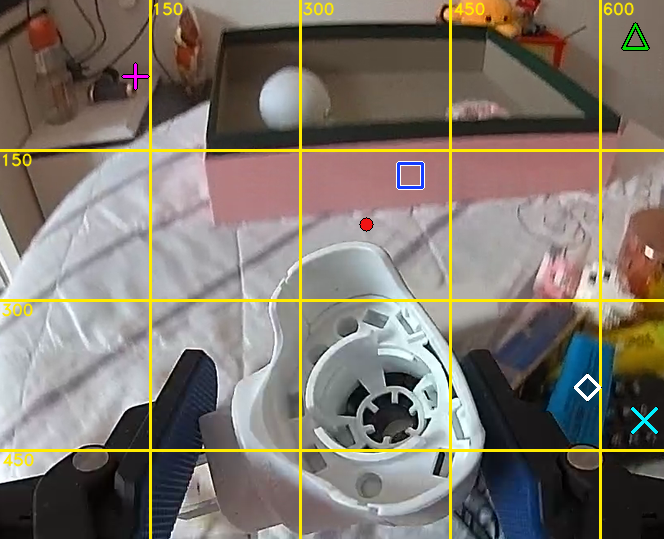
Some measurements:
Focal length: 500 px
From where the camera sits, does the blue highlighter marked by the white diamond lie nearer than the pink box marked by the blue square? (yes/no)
Yes.

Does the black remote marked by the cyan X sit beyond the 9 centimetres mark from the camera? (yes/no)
Yes.

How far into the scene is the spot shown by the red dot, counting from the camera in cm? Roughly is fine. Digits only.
30

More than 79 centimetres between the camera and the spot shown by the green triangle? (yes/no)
Yes.

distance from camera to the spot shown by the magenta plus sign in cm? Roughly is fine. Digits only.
122

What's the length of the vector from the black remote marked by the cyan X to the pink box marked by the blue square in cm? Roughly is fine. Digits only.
19

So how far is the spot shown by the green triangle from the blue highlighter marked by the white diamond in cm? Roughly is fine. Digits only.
175

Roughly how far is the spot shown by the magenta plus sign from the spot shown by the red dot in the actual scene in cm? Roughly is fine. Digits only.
118

